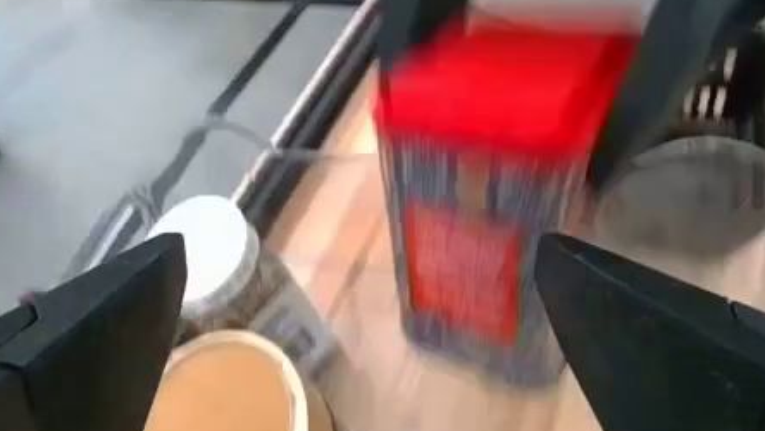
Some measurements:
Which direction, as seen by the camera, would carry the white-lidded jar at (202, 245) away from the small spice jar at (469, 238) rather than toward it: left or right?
left

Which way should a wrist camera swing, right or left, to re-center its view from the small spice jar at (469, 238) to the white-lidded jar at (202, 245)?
left

